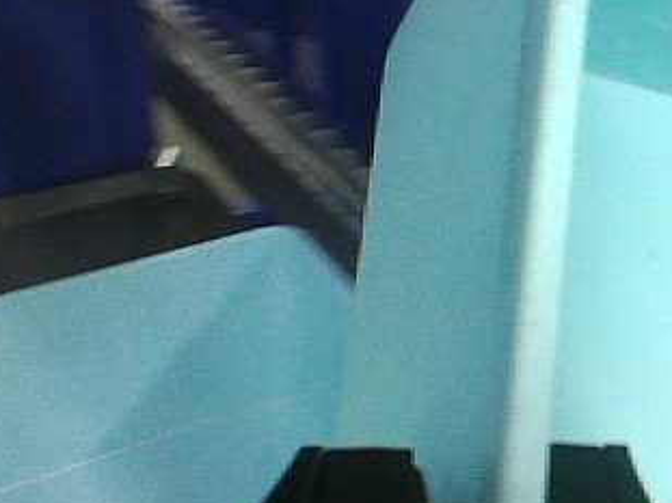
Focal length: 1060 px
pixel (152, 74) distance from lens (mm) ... 789
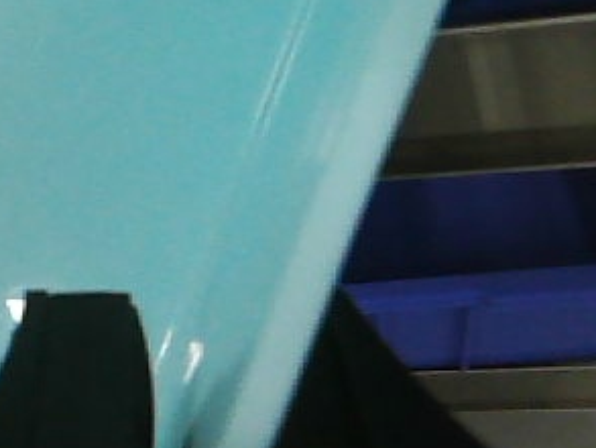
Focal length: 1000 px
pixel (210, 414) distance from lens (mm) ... 97
